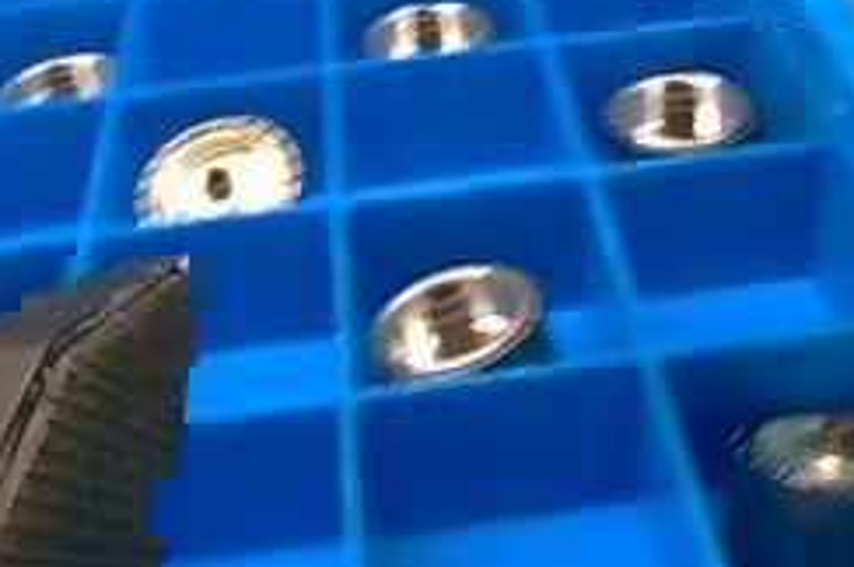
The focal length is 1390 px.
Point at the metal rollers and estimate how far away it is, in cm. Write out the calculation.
Position in the image: (456, 320)
Opposite edges: (372, 335), (541, 307)
Apparent span = √((541 − 372)² + (335 − 307)²) = 171 px
Real span ≈ 3.7 cm
Distance from the camera = focal length × real span / apparent span = 1390 × 3.7 / 171 = 30.1 cm
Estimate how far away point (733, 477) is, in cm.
24.8
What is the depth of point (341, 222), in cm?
29.8
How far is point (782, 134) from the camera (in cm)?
32.3
